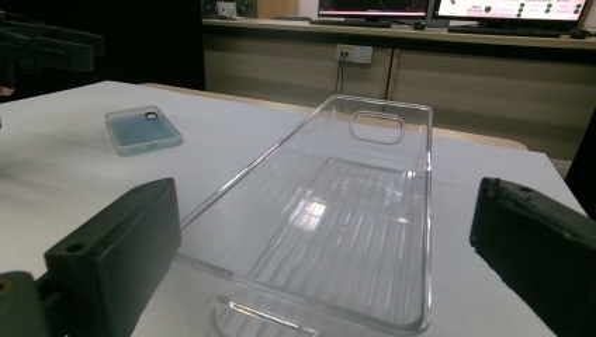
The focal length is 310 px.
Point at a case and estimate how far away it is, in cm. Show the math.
Location: (142, 129)
Endpoints: (111, 136), (171, 124)
Apparent size = √((171 - 111)² + (136 - 124)²) = 61 px
True size ≈ 7.7 cm
Depth = focal length · true size / apparent size = 310 · 7.7 / 61 = 39.1 cm
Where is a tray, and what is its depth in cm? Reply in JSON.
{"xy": [338, 211], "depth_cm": 26.5}
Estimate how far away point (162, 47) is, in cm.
125.1
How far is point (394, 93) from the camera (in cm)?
150.4
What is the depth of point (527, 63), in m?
1.27
